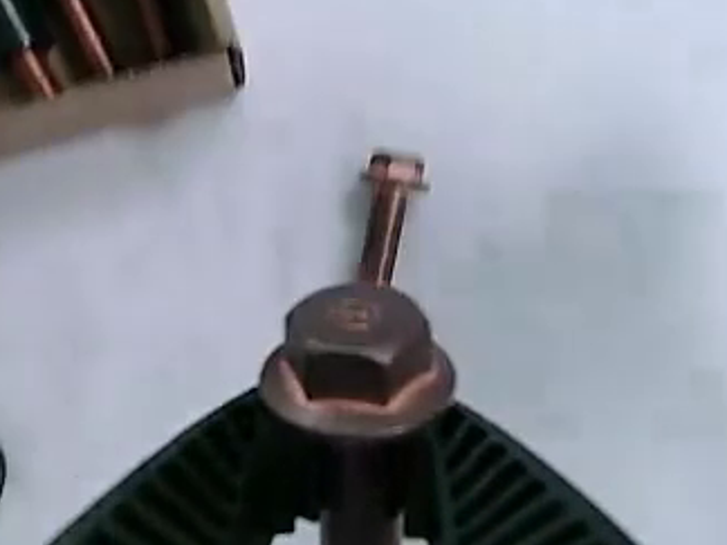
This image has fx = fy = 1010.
- Work out how far the copper-coloured bolt @ (x=357, y=375) is from the spot at (x=252, y=366).
- 18.1 centimeters
- What distance separates the copper-coloured bolt @ (x=357, y=375) from the camera?
- 12.0 centimeters
- Compare the spot at (x=259, y=348) with the spot at (x=321, y=420): which one is closer to the camera?
- the spot at (x=321, y=420)
- What distance is the spot at (x=203, y=516) from the camera at?
- 10.4 centimeters
- Give the depth of the spot at (x=234, y=182) relative to the camera.
- 30.1 centimeters
- Calculate the distance from the spot at (x=321, y=420) to the spot at (x=234, y=182).
- 19.0 centimeters
